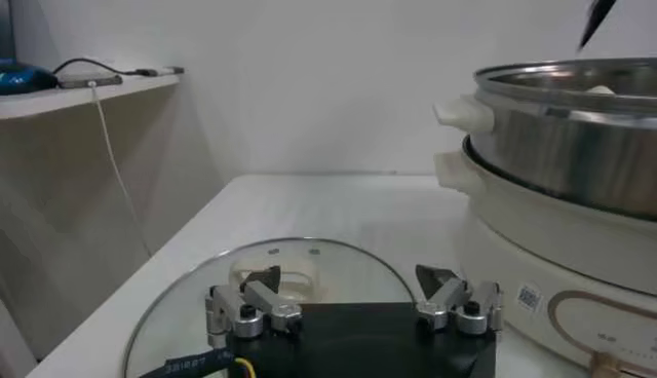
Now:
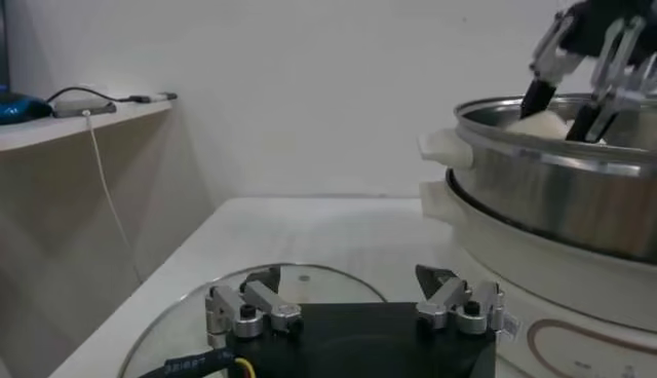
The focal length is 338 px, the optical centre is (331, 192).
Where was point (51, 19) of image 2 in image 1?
out of view
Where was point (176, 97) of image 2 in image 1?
[183, 71]
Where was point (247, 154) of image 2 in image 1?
[256, 130]
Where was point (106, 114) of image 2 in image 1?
[112, 86]
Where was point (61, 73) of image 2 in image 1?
[67, 45]
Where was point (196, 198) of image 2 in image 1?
[205, 175]
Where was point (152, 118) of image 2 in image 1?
[159, 92]
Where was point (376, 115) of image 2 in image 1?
[388, 88]
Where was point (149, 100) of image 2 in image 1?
[155, 73]
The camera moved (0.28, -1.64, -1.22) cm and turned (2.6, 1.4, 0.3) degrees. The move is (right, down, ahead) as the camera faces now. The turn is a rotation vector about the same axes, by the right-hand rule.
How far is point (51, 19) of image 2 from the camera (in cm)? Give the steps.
Match in image 1: out of view, so can't triangulate
Depth ~ 65.6 cm
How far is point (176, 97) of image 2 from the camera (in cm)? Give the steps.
Match in image 1: (183, 71)
Lens distortion: small
Without the rotation = (183, 71) rotated by (-2.6, -1.4, -0.3) degrees = (175, 88)
Parallax in y = 88 - 97 = -9 px, too small to triangulate
Depth ~ 67.5 cm
